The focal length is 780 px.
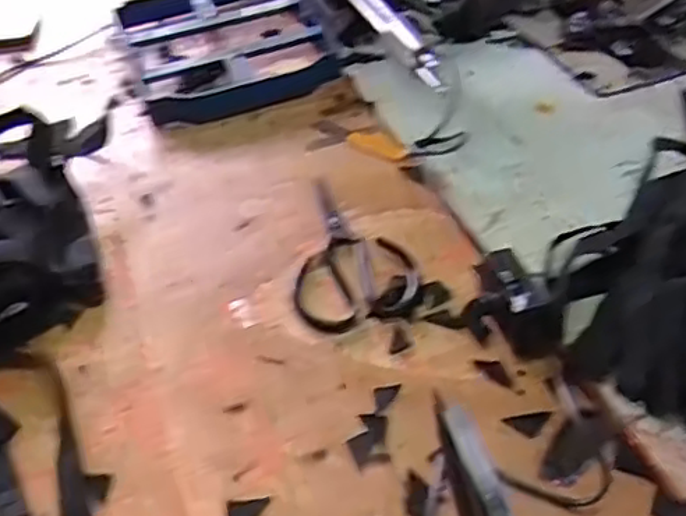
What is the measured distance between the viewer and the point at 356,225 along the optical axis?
2.292 ft

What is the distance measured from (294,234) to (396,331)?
13.8 centimetres

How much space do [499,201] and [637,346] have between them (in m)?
0.20

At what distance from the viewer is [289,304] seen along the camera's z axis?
63.7 cm

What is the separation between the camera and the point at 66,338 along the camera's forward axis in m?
0.63

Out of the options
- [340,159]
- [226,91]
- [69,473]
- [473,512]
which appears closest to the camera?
[473,512]

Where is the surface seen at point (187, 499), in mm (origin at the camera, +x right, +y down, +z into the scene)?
(-104, 161, 522)

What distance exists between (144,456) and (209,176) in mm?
304

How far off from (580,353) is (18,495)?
409 mm

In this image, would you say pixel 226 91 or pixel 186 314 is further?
pixel 226 91

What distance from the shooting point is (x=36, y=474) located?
1.786ft

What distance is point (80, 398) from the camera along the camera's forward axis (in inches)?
22.97

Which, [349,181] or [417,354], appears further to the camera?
[349,181]

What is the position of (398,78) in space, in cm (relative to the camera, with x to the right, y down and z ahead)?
(5.8, -18.7, 82.0)

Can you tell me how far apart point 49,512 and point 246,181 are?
34.6 cm

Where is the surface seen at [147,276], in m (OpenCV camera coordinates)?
(-0.168, 0.016, 0.672)

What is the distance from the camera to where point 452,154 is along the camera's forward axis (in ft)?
2.39

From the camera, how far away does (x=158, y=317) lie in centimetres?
63.7

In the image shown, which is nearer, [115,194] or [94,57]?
[115,194]

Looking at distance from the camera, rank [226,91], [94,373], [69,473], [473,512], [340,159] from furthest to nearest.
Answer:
1. [226,91]
2. [340,159]
3. [94,373]
4. [69,473]
5. [473,512]

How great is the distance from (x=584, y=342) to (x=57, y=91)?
63.9cm

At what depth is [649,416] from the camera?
0.53 metres

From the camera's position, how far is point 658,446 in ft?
1.68
